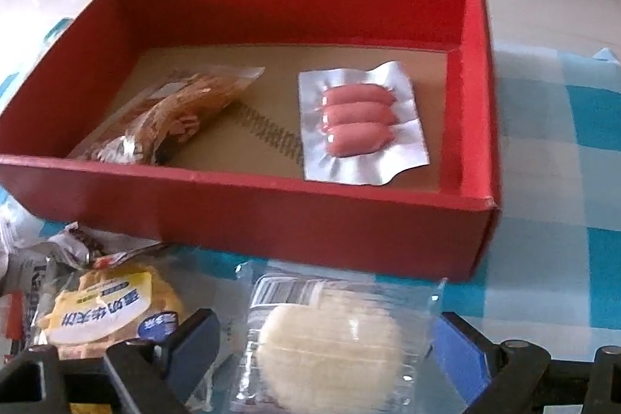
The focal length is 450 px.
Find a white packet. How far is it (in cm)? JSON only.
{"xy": [379, 168], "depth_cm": 23.7}
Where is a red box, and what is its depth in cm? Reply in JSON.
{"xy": [409, 5], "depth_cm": 27.2}
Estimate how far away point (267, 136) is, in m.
0.268
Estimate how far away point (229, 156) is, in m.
0.264
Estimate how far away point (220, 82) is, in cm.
26.9
